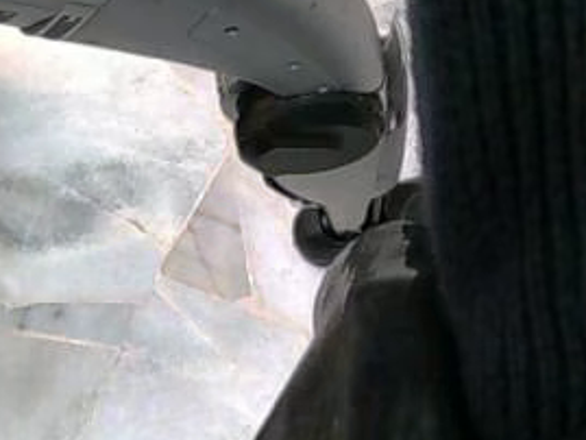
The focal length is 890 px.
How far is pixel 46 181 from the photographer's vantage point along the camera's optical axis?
38.78 inches

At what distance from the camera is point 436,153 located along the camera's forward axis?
6.1 cm

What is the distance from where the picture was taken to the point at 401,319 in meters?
0.066

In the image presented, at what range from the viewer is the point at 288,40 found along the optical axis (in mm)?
395

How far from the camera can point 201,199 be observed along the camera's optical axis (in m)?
0.914

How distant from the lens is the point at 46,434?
887mm

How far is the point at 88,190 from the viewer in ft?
3.162

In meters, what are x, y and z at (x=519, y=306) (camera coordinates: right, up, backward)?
(0.016, -0.006, -0.060)

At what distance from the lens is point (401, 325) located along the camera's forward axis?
66 mm

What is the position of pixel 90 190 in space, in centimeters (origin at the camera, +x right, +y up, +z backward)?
(-20.4, 2.8, -96.3)

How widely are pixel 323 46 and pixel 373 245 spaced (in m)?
0.345

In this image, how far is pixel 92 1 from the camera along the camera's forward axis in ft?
1.060

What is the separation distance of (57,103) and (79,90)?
28 mm

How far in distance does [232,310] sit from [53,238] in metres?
0.218

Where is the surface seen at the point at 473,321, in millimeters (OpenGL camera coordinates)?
(13, -7, -62)

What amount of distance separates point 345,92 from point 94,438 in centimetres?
54.0
